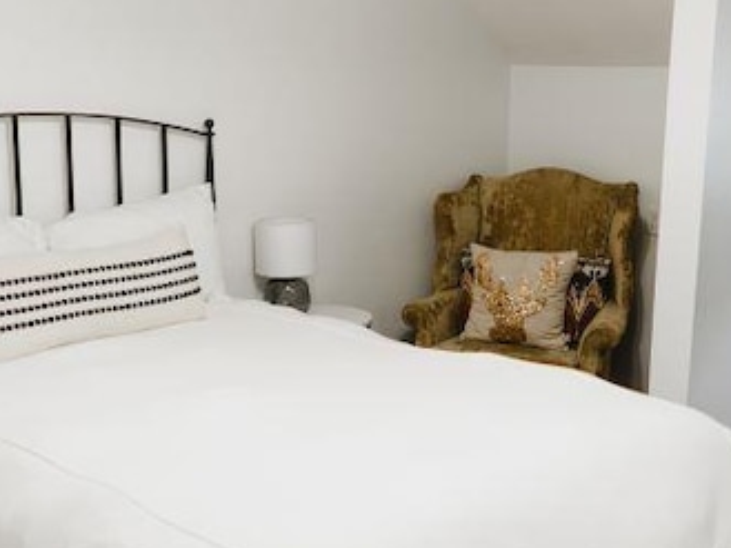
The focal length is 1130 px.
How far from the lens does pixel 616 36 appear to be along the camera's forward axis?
4247mm

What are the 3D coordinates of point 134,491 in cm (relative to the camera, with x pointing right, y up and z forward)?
(-39, -37, 188)

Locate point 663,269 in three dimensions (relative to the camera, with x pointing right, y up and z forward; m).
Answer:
(0.82, 0.01, 3.22)

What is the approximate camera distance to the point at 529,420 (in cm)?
226

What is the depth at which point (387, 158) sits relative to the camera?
4.34 meters

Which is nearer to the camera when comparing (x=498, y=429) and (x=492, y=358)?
(x=498, y=429)

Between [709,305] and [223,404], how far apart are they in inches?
61.1

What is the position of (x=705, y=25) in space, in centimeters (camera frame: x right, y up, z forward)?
(87, 64, 303)

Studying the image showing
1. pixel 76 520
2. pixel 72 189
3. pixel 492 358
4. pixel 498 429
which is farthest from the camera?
pixel 72 189

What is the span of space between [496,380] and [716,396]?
3.50ft

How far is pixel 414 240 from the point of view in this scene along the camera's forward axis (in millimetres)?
4522

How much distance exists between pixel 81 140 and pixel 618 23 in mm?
1989

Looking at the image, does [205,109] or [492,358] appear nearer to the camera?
[492,358]

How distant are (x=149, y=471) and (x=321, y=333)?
1.16m

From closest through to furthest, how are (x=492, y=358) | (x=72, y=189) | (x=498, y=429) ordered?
(x=498, y=429)
(x=492, y=358)
(x=72, y=189)

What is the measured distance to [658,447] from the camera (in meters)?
2.25

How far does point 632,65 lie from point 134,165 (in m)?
1.97

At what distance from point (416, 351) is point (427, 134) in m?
1.75

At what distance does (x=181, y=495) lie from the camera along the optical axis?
1.86 meters

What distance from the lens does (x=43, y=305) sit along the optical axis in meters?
2.82

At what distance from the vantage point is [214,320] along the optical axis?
126 inches

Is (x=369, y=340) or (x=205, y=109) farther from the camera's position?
(x=205, y=109)

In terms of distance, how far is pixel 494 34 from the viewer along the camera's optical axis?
4646 mm
